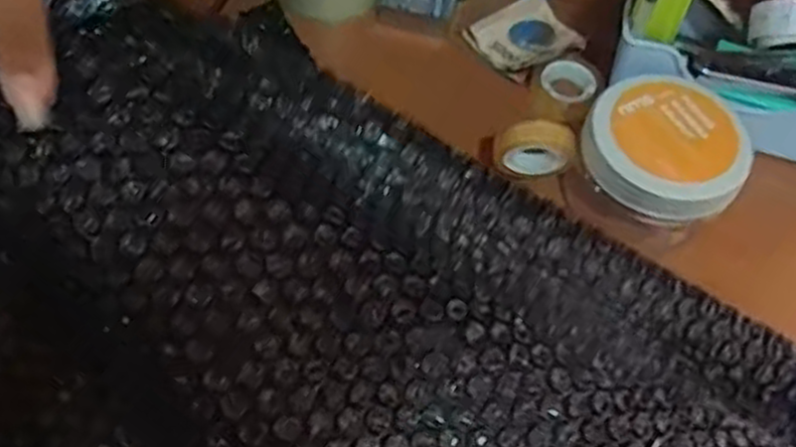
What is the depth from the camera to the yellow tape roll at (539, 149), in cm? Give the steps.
Opposite edges: (492, 149), (576, 149)
Real size parallel to the image plane ≈ 4.9 cm
Size in the image = 576 − 492 = 84 px
Focal length ≈ 800 px
Depth = focal length × real size / size in the image = 800 × 4.9 / 84 = 46.7 cm
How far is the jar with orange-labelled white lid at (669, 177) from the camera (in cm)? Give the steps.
Opposite edges: (700, 86), (616, 238)
Real size parallel to the image plane ≈ 10.1 cm
Size in the image = √((700 − 616)² + (238 − 86)²) = 174 px
Depth = focal length × real size / size in the image = 800 × 10.1 / 174 = 46.4 cm
